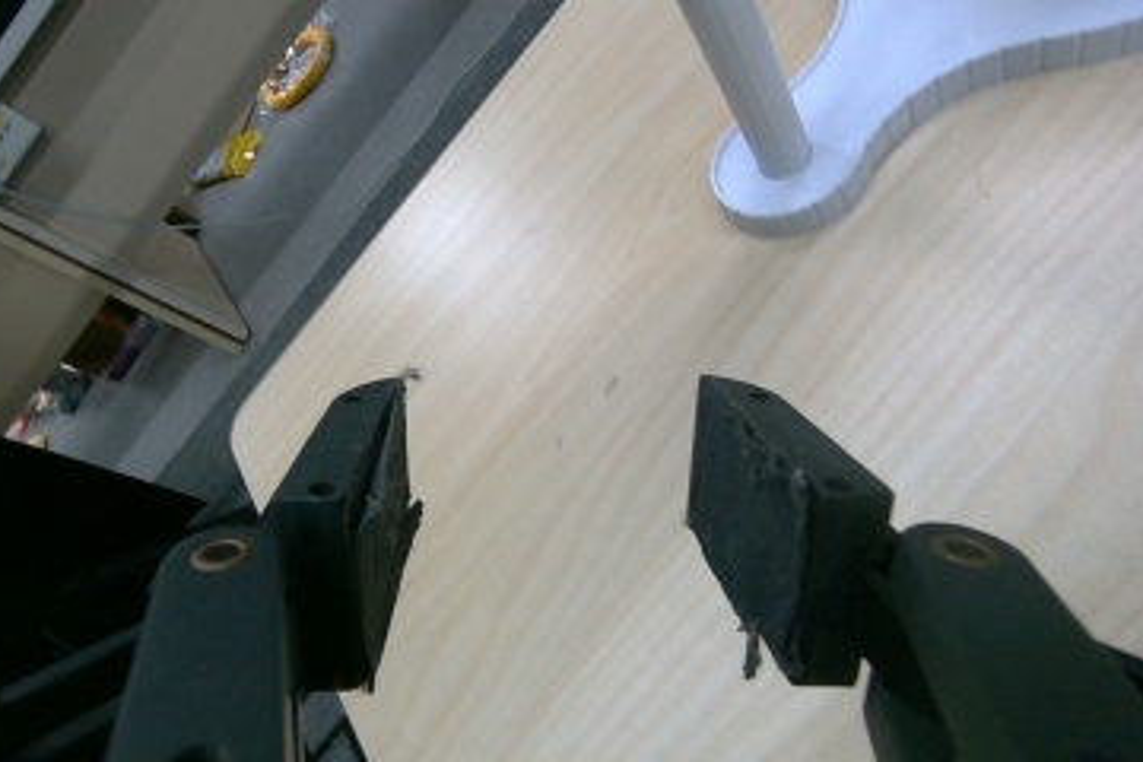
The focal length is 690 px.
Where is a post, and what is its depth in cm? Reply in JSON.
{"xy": [750, 77], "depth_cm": 23.4}
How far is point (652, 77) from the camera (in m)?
0.358
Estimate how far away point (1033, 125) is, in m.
0.239
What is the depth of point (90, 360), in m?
2.286
